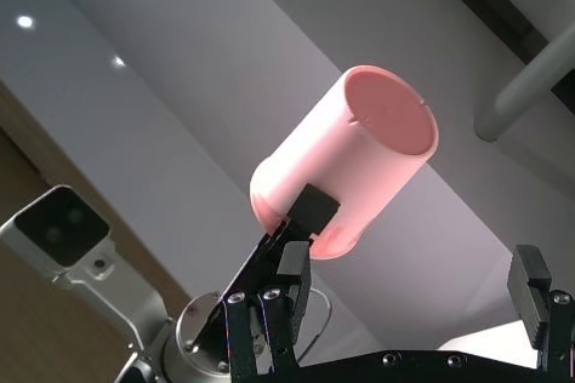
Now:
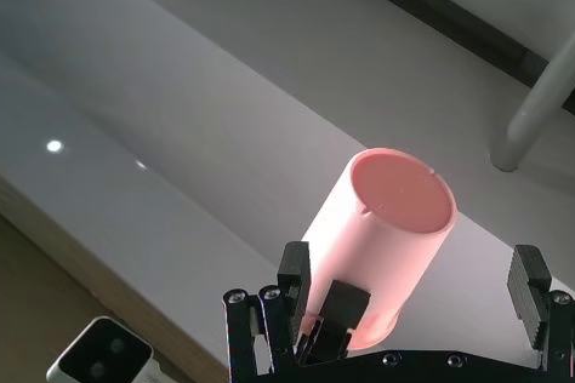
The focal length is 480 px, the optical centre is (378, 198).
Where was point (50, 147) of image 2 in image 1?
[20, 21]
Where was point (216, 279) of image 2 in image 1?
[180, 191]
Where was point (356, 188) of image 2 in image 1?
[347, 96]
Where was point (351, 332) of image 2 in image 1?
[313, 238]
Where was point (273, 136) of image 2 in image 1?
[262, 57]
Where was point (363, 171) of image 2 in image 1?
[357, 83]
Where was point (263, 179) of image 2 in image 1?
[244, 100]
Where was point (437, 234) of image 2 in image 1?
[416, 158]
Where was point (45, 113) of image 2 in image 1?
out of view
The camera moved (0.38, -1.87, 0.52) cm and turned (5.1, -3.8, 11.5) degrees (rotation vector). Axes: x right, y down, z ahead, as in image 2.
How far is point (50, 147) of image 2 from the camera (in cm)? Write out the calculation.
Same point in image 1: (20, 21)
Lens distortion: small
Corrected for the turn = (20, 21) rotated by (-5.1, 3.8, -11.5) degrees = (52, 141)
Parallax in y = 141 - 147 = -6 px, too small to triangulate
Estimated depth ≈ 114.1 cm
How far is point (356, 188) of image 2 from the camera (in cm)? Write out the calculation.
Same point in image 1: (347, 96)
Lens distortion: small
Corrected for the turn = (347, 96) rotated by (-5.1, 3.8, -11.5) degrees = (364, 145)
Parallax in y = 145 - 188 = -43 px
Pixels from centre = 145 - 198 = -53 px
Depth = (focal length × move down - pixels from centre × move ahead) / parallax = (480 × (-1.87) - (-53) × 0.52) / (-43) = (-897.6 - (-27.56)) / (-43) = -870.04 / (-43) = 20.2 cm
